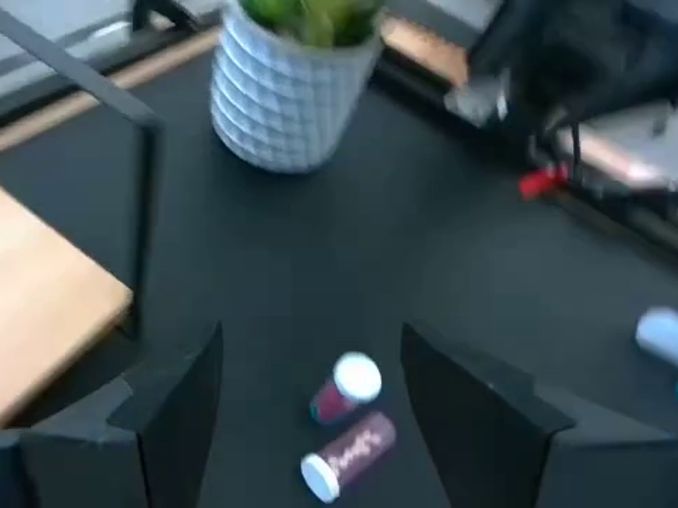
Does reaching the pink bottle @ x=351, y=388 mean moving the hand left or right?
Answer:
right
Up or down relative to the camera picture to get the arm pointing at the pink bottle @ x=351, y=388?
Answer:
down
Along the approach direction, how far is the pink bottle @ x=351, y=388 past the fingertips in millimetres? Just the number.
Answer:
121
